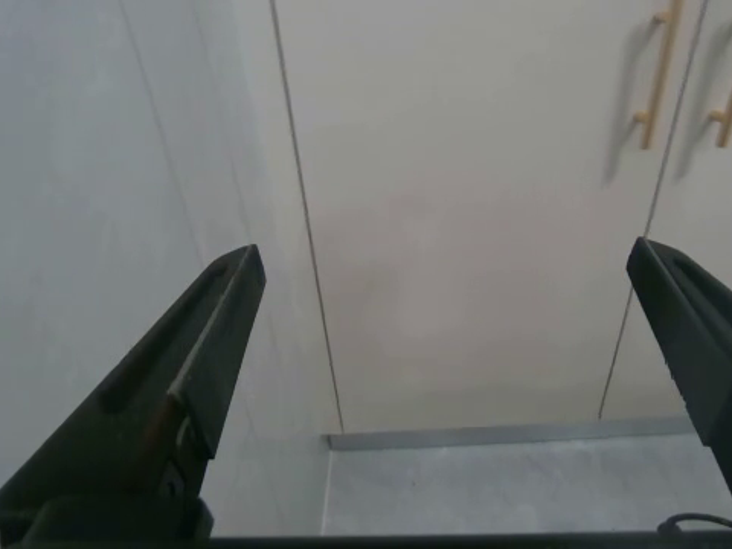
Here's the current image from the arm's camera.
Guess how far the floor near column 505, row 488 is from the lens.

About 75.3 cm from the camera.

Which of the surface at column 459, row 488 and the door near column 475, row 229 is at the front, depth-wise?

The door near column 475, row 229, by the look of it.

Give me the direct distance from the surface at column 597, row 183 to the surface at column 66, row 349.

Close to 51.5 cm.

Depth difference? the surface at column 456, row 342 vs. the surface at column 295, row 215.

Close to 10.6 cm.

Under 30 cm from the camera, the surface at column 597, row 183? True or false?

false

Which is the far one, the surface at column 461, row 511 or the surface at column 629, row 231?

The surface at column 461, row 511 is more distant.

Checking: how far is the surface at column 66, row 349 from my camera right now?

That's 21.8 cm.

